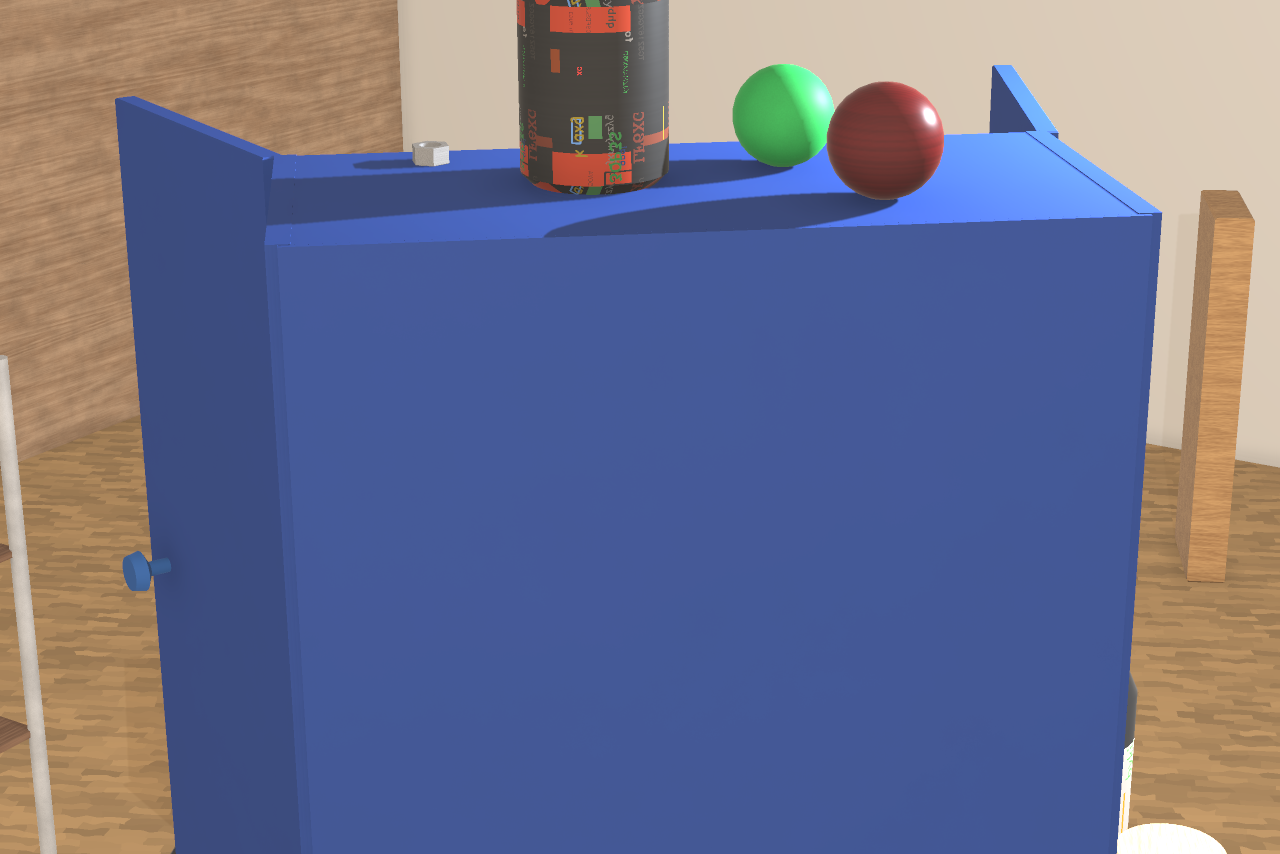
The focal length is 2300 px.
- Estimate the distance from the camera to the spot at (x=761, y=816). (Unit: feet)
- Approx. 4.1 feet.
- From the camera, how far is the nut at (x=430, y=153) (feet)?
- Approx. 4.2 feet.
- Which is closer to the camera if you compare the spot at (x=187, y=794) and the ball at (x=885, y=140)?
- The ball at (x=885, y=140).
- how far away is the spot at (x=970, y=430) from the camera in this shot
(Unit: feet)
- Approx. 3.9 feet.
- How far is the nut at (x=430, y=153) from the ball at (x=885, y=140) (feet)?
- Approx. 0.9 feet.
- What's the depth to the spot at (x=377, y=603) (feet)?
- Approx. 3.9 feet.
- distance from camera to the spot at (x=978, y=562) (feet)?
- Approx. 4.0 feet.
